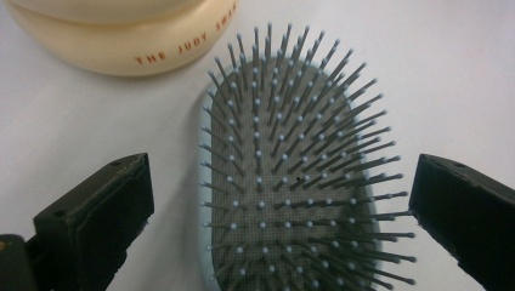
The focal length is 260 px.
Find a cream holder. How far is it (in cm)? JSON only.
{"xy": [122, 36], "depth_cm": 9.7}
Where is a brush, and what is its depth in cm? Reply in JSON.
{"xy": [292, 182], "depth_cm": 9.6}
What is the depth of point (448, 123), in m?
0.144
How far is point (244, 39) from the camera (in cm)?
14.4
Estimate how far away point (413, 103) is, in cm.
14.4
